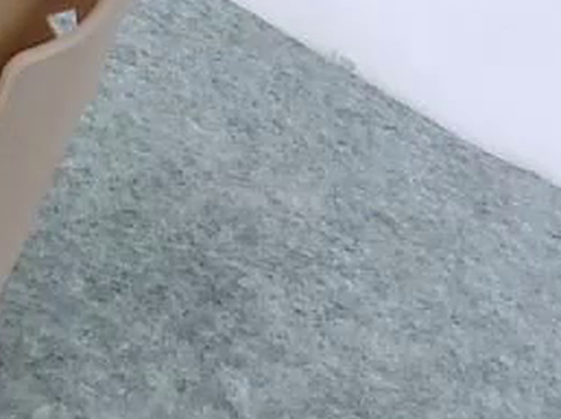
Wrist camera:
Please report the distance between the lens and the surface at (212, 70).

14.6 in.

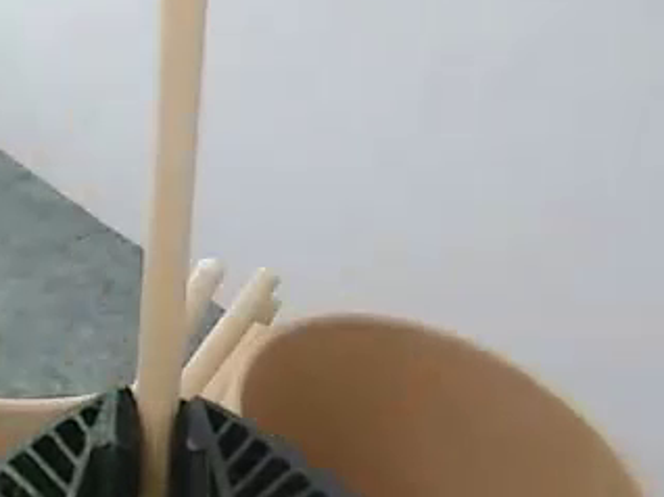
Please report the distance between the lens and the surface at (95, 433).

4.6 in.

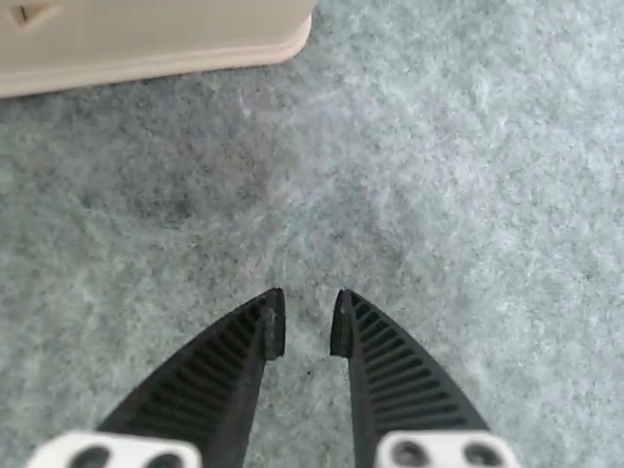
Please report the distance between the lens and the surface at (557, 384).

7.1 in.

